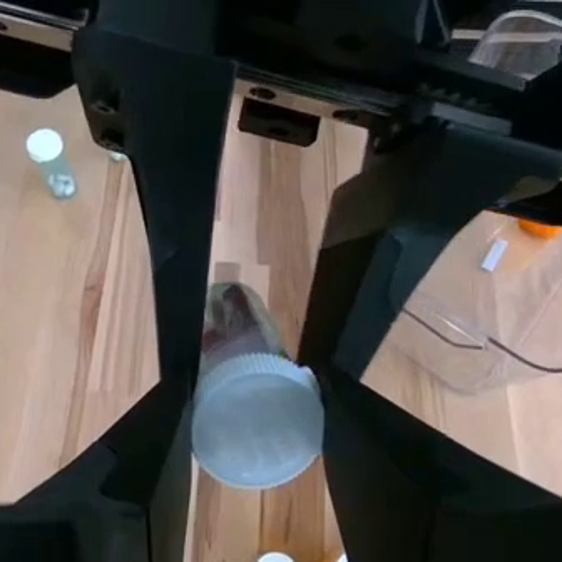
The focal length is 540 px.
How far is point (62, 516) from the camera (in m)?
0.036
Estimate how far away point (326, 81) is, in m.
0.111
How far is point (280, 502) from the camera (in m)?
0.367
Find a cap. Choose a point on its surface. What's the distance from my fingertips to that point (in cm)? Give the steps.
Where the fingertips would meet: pixel (263, 392), depth ≈ 10.9 cm
Cap: pixel (256, 417), depth ≈ 10.0 cm
Ahead = object depth - fingertip depth = 10.0 - 10.9 = -0.9 cm
Right of the fingertips ≈ -0.2 cm
Down from the fingertips ≈ 0.3 cm
Total distance = √(ahead² + right² + down²) = √((-0.9)² + (-0.2)² + 0.3²) = 1.0 cm
